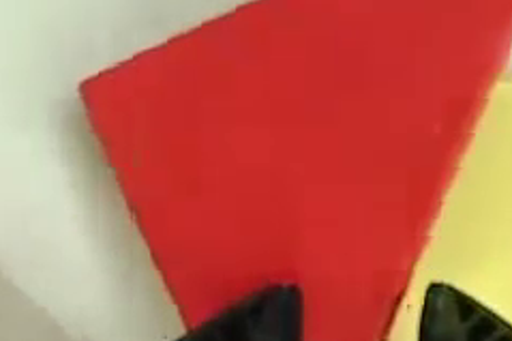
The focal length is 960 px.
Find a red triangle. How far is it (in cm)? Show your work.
Pixel: (283, 144)
Opposite edges: (118, 64), (439, 200)
Size in pixels = √((439 − 118)² + (200 − 64)²) = 349 px
Real size ≈ 4.5 cm
Distance = focal length × real size / size in pixels = 960 × 4.5 / 349 = 12.4 cm
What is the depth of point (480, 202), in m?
0.13
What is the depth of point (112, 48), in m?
0.13
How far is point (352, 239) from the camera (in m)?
0.12
